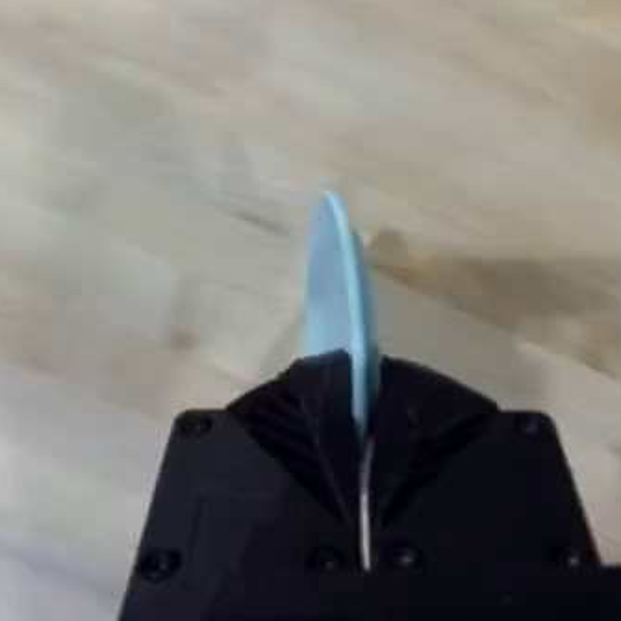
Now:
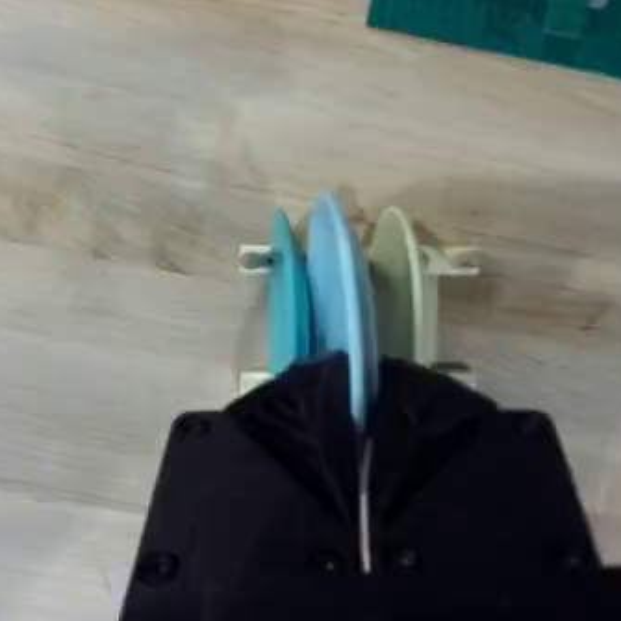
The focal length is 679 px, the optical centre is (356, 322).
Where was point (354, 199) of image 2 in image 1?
out of view
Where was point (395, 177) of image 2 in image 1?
out of view
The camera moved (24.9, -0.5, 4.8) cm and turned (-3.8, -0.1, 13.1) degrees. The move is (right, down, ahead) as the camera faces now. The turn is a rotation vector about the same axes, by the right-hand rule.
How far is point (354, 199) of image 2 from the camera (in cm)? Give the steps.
Same point in image 1: out of view, so can't triangulate
Estimated depth ~ 36.8 cm
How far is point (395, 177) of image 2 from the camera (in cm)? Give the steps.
Same point in image 1: out of view, so can't triangulate
Estimated depth ~ 36.7 cm
